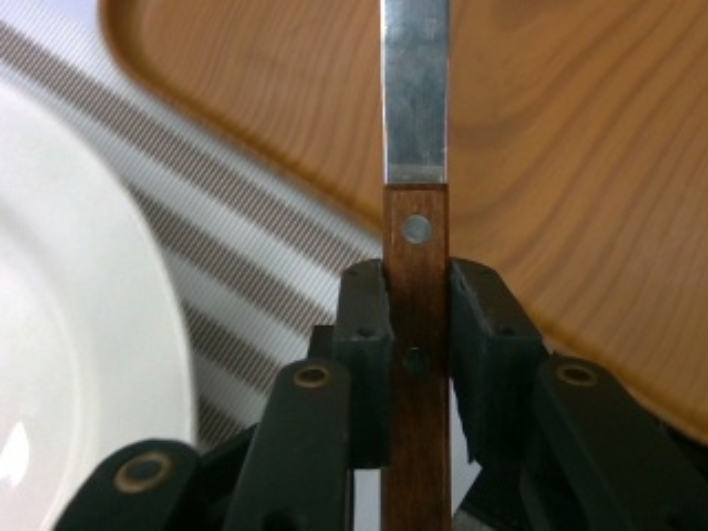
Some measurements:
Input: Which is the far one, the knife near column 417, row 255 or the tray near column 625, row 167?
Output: the tray
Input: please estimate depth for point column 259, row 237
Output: 16.2 cm
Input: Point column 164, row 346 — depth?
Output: 13.1 cm
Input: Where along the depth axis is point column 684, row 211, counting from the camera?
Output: 15.6 cm
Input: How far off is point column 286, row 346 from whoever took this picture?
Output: 15.9 cm
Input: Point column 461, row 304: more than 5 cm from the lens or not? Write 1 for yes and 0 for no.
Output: 1
